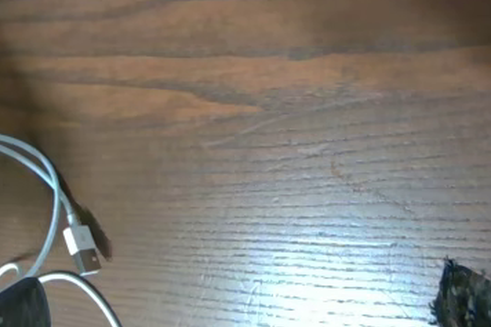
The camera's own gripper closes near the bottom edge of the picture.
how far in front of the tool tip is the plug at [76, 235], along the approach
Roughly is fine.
13cm
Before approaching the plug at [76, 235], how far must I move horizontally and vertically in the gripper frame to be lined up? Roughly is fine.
8cm left, 6cm down
